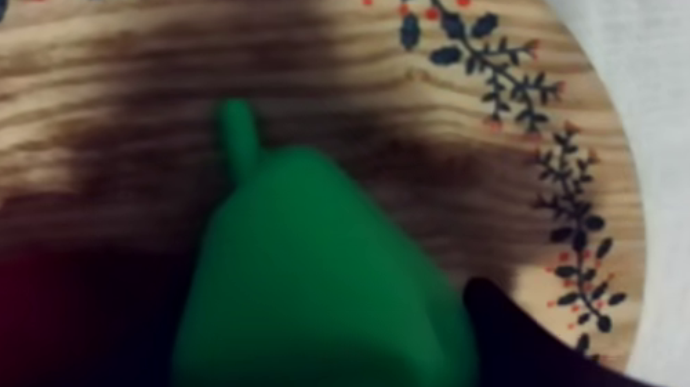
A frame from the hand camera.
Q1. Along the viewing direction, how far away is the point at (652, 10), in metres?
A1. 0.130 metres

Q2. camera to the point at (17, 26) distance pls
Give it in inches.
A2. 3.8 inches

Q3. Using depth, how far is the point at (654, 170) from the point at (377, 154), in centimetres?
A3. 9.6 centimetres

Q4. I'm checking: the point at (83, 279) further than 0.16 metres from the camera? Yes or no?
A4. no

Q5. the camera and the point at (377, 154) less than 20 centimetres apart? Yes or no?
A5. yes

